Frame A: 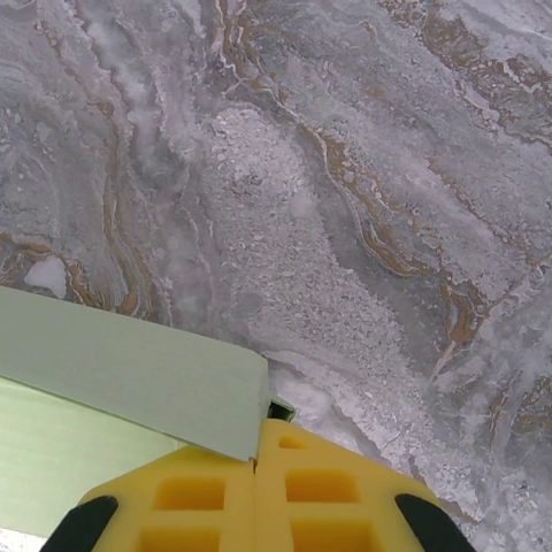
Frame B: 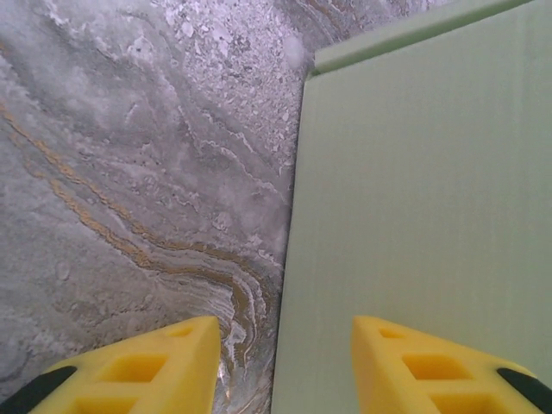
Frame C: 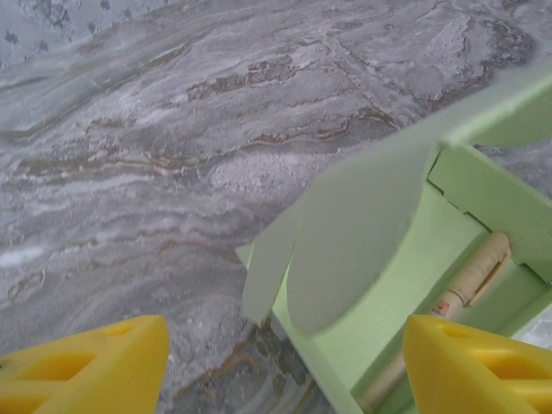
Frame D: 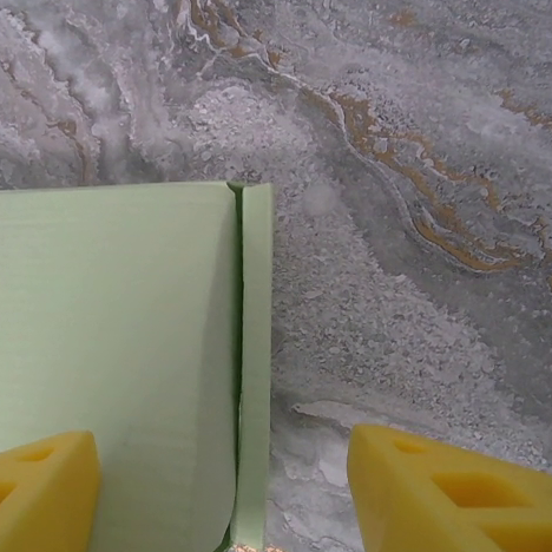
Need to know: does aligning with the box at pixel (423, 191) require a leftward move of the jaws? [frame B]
no
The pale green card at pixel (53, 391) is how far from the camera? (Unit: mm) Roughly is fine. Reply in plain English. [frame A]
86 mm or so.
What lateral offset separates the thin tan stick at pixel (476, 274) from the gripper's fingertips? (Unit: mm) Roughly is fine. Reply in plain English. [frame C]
Estimate: 110 mm to the right.
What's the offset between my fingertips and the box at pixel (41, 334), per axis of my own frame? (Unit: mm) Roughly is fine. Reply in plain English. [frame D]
It needs 48 mm to the left, 6 mm up and 35 mm forward.
